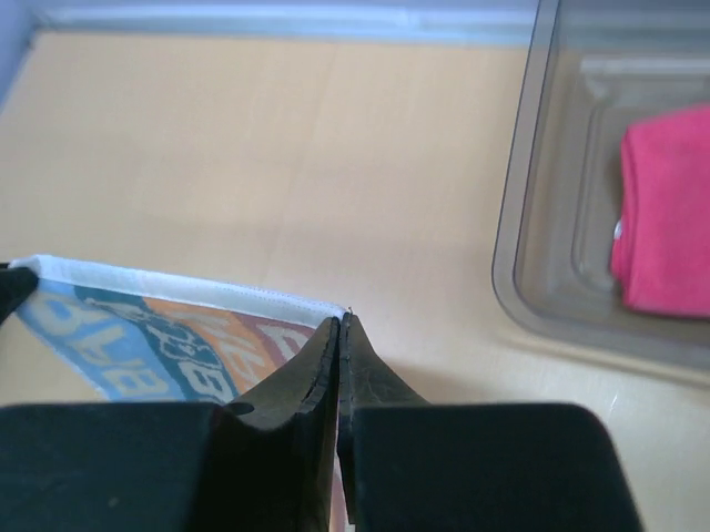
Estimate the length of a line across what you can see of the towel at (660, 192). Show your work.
Real size ≈ 15.1 cm
Edge pixels: (660, 116), (660, 314)
Size in pixels = 314 − 116 = 198 px
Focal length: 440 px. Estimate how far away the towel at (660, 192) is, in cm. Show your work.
Distance from the camera = focal length × real size ÷ size in pixels = 440 × 15.1 ÷ 198 = 33.6 cm
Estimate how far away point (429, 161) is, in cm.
42.5
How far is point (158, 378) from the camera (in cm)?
26.4
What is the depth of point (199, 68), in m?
0.55
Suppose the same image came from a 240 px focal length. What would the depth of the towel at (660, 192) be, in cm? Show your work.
Distance from the camera = focal length × real size ÷ size in pixels = 240 × 15.1 ÷ 198 = 18.3 cm
